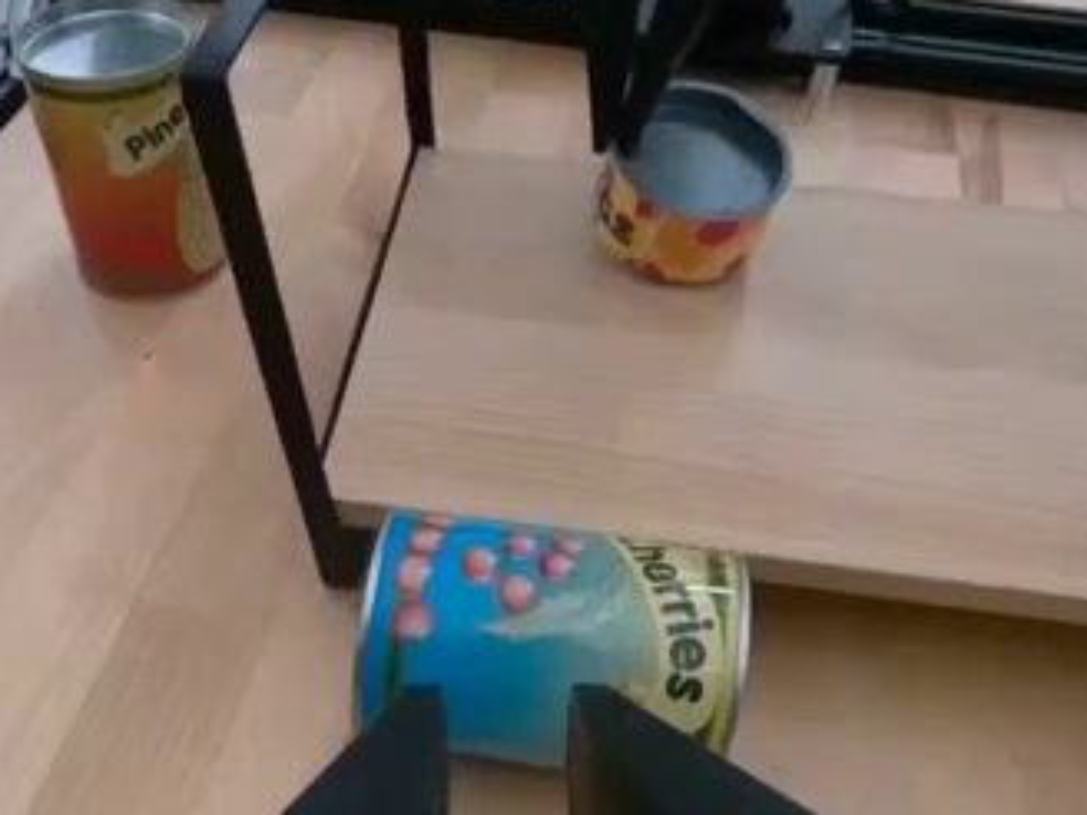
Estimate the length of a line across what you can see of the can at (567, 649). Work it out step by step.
Physical span: about 9.8 cm
Edge pixels: (364, 624), (745, 672)
Apparent span = sqrt((745 - 364)^2 + (672 - 624)^2) = 384 px
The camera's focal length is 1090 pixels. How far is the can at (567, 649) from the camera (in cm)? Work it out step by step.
Depth = focal length * physical span / apparent span = 1090 * 9.8 / 384 = 27.8 cm
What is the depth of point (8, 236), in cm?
48.3
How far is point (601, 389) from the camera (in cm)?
35.8
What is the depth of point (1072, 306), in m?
0.385
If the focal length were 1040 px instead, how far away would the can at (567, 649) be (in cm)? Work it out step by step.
Depth = focal length * physical span / apparent span = 1040 * 9.8 / 384 = 26.5 cm
